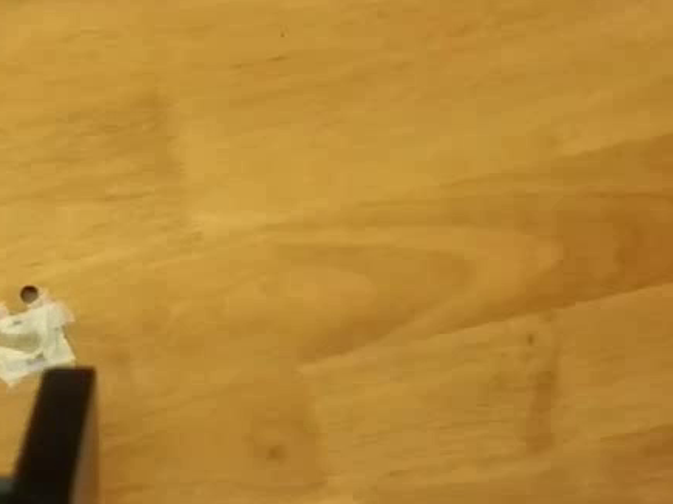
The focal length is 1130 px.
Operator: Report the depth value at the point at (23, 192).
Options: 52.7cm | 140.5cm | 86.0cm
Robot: 52.7cm
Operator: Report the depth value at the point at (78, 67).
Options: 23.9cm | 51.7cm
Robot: 51.7cm
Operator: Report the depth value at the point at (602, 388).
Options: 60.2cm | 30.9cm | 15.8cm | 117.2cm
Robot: 60.2cm
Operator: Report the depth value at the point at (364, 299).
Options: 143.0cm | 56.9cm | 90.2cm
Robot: 56.9cm
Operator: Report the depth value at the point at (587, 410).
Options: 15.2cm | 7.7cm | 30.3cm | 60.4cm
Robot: 60.4cm
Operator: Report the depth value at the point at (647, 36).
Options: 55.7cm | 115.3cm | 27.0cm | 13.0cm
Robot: 55.7cm
